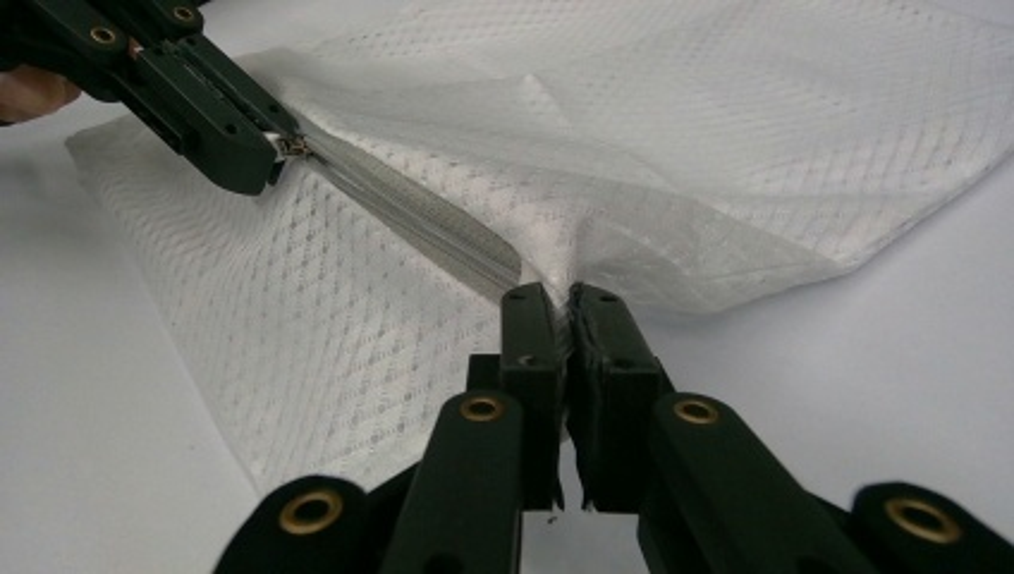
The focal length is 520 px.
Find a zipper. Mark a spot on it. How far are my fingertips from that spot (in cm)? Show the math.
Where the fingertips would meet: at (547, 317), depth ≈ 11.2 cm
Zipper: at (460, 245), depth ≈ 14.2 cm
Forward = object depth - fingertip depth = 14.2 - 11.2 = 3.0 cm
Right of the fingertips ≈ -2.1 cm
Down from the fingertips ≈ -1.8 cm
Distance = √(forward² + right² + down²) = √(3.0² + (-2.1)² + (-1.8)²) = 4.1 cm
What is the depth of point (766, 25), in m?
0.257
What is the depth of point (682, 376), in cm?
15.1
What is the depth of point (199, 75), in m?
0.145
